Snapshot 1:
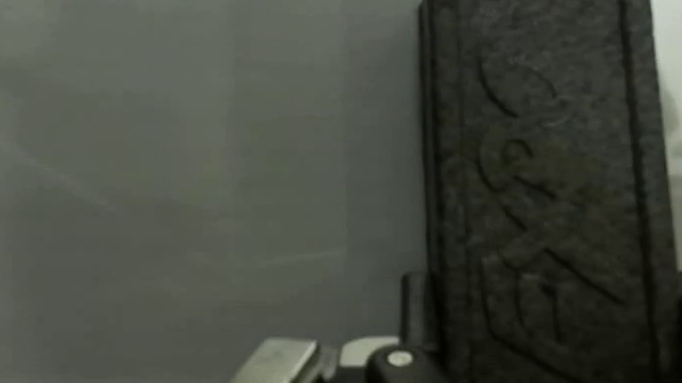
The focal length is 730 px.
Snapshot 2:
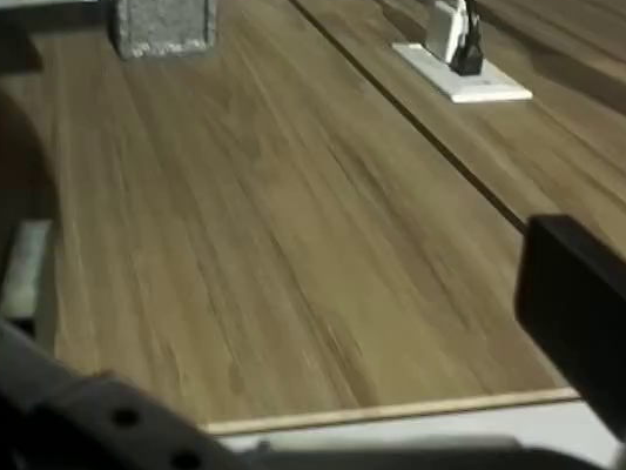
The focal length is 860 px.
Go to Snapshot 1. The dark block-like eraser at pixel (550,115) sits 15.2 cm from the camera.
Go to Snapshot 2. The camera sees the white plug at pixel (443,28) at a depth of 90.8 cm.
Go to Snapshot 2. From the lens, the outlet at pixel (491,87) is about 88.2 cm away.
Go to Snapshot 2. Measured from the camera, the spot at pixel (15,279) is 12.6 cm away.
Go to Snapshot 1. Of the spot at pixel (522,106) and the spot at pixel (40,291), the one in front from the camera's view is the spot at pixel (522,106).
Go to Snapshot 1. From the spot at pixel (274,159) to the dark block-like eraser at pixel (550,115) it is 7.4 cm.
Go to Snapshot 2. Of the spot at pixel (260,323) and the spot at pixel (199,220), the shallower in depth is the spot at pixel (260,323).
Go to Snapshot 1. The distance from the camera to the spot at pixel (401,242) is 18.7 cm.
